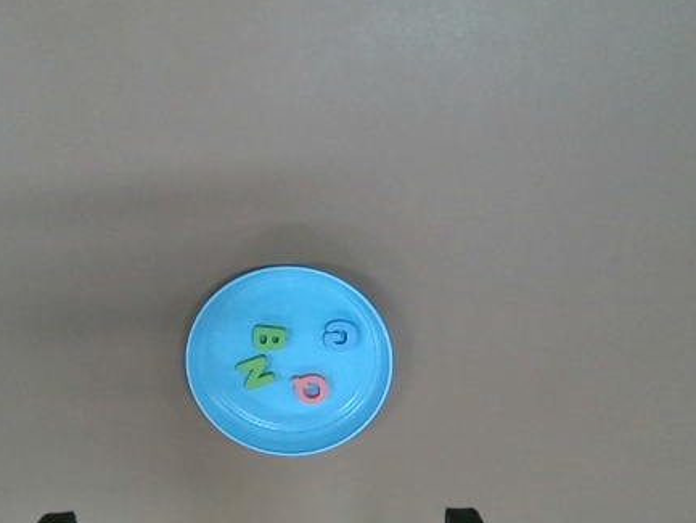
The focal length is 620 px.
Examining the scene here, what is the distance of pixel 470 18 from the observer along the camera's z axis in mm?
537

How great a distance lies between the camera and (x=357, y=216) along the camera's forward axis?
57.8 centimetres

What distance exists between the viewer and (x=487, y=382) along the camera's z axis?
0.627 m

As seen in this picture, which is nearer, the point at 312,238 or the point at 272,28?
the point at 272,28

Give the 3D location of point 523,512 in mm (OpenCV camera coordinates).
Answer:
(188, 270, 668)

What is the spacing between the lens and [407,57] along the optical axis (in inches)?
21.37

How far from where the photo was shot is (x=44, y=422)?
61.8cm

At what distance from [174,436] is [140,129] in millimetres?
311

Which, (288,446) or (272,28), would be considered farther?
(288,446)

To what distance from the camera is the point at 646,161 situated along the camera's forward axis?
57.6 centimetres

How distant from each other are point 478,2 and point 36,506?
2.192 feet

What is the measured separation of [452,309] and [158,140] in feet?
1.034

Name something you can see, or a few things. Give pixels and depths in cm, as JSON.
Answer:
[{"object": "blue plate", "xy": [299, 308], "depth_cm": 59.3}]

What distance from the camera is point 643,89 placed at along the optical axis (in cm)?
56.0

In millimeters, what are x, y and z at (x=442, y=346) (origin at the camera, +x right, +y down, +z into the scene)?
(92, 84, 615)

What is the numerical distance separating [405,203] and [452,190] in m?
0.043

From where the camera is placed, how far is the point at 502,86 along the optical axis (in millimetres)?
553
